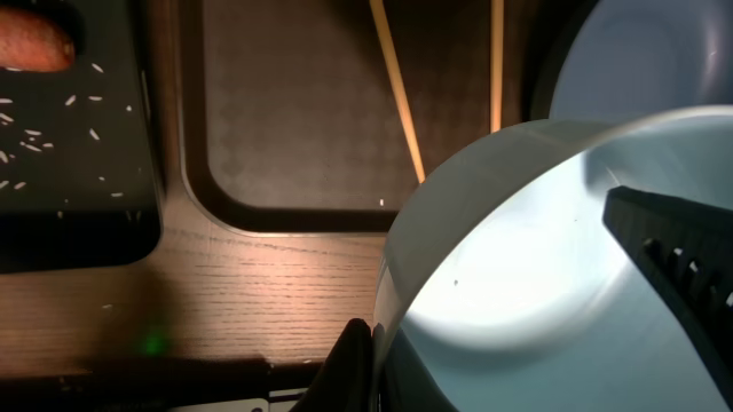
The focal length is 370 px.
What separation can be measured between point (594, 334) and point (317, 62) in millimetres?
199

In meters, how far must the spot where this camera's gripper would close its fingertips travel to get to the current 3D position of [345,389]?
0.034

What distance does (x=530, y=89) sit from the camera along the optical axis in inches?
10.63

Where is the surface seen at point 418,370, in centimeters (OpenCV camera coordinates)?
(0.9, 2.9, 6.7)

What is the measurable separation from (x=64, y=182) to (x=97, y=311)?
0.319ft

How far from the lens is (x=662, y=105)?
303 mm

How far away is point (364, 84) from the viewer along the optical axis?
239mm

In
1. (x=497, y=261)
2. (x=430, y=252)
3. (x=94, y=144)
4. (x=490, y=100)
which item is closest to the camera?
(x=430, y=252)

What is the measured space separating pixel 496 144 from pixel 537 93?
182mm

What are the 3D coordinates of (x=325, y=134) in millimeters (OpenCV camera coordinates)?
(-29, -48, 246)

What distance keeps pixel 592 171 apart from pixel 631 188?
0.015m

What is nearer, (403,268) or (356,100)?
(403,268)

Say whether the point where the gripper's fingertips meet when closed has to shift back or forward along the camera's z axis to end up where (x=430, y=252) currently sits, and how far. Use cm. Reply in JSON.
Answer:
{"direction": "back", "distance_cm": 2.1}

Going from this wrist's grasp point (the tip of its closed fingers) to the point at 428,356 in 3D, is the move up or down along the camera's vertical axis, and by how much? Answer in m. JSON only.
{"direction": "down", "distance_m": 0.018}

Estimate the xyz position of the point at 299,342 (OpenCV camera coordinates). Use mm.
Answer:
(-59, 115, 313)

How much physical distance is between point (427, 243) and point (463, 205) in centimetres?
1.1

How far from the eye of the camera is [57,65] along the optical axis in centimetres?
17.8

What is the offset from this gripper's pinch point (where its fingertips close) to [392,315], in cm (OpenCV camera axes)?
(0.5, -1.2, -2.2)

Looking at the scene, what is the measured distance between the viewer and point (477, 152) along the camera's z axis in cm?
10.2

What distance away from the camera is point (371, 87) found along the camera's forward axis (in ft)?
0.791

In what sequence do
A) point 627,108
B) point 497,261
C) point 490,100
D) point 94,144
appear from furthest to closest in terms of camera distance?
1. point 627,108
2. point 490,100
3. point 94,144
4. point 497,261

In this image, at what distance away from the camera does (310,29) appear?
0.219 m

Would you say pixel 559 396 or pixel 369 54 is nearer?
pixel 559 396

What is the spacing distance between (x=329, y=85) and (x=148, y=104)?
0.347 feet

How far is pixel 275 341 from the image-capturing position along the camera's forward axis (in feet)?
1.006

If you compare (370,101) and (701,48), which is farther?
(701,48)

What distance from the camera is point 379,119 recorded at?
0.251 m
